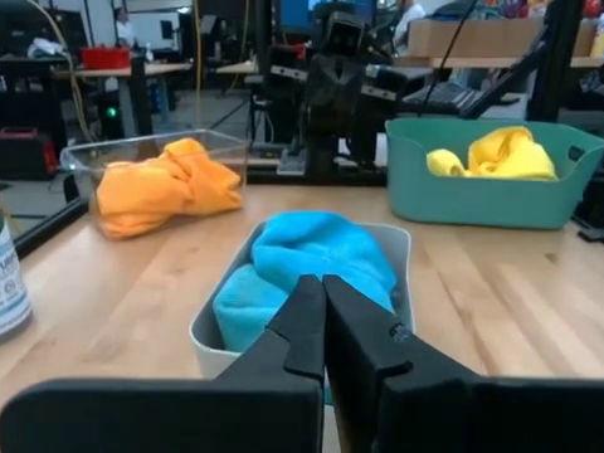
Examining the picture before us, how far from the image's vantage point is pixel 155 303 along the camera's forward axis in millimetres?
396

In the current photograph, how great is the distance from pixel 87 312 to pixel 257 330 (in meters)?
0.233

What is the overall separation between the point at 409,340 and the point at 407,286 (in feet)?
0.898

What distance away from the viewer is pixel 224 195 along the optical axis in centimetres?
60.3

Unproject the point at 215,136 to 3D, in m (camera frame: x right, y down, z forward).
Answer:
(-0.146, -0.151, 0.681)

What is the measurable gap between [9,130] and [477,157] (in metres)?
4.231

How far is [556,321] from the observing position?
0.383 meters

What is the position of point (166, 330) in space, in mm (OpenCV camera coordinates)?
(-122, 93, 359)

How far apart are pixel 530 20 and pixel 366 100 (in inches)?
84.70

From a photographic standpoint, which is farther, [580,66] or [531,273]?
[580,66]

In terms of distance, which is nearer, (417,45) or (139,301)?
(139,301)

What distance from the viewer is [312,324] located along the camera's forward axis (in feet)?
0.250

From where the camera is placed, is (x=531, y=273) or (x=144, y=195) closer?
(x=531, y=273)

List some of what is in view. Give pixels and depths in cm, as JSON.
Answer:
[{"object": "blue towels", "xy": [311, 252], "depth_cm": 33.3}]

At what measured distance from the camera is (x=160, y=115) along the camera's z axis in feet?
17.009

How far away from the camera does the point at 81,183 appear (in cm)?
53.2

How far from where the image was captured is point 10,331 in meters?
0.340

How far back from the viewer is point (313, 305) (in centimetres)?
8.5
